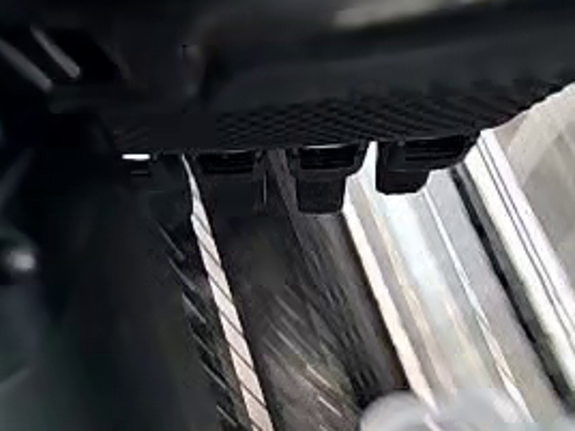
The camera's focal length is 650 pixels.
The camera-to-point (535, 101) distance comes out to 3.1 inches.
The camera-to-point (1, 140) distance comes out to 2.0 inches.
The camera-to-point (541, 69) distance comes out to 2.6 inches.
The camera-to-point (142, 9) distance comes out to 2.2 inches.
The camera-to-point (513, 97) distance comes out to 3.0 inches.
